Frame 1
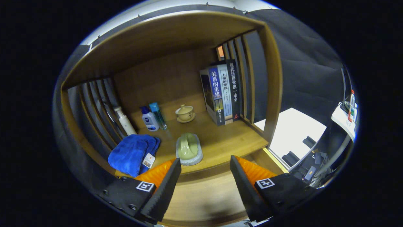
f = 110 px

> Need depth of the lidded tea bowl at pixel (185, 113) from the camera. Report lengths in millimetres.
458mm or so.
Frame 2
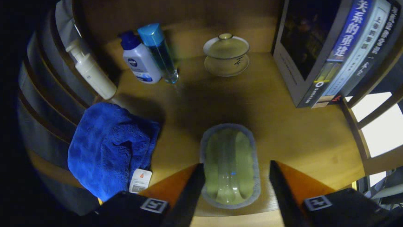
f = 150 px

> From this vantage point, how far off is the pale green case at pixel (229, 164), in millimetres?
Its depth is about 158mm.
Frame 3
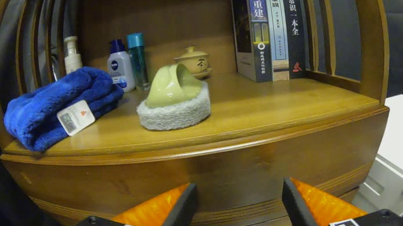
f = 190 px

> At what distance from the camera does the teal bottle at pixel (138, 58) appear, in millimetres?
Estimated at 400mm.
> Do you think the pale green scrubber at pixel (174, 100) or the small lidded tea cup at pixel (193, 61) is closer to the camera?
The pale green scrubber is closer to the camera.
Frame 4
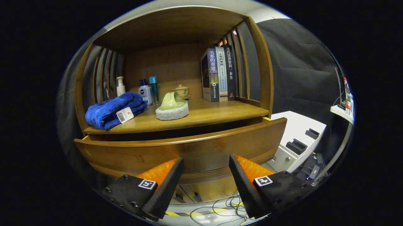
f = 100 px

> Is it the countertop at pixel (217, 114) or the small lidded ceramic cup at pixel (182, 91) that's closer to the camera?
The countertop is nearer the lens.
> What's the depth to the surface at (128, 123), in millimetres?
Looks like 198mm.
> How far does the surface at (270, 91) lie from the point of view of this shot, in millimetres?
210mm from the camera.
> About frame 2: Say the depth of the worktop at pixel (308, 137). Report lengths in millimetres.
Somewhere near 199mm.
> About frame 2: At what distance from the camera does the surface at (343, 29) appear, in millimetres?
Depth: 79mm.
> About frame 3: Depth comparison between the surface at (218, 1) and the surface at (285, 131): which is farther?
It's the surface at (218, 1).
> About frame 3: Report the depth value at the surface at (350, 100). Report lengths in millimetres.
173mm.
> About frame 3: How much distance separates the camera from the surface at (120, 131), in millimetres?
Its depth is about 190mm.
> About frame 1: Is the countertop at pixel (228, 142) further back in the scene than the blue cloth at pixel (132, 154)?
yep
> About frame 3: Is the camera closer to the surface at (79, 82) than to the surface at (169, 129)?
nope
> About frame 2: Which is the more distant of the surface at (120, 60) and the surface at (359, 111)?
Farther: the surface at (120, 60)
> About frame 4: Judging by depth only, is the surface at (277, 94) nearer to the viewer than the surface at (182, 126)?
nope
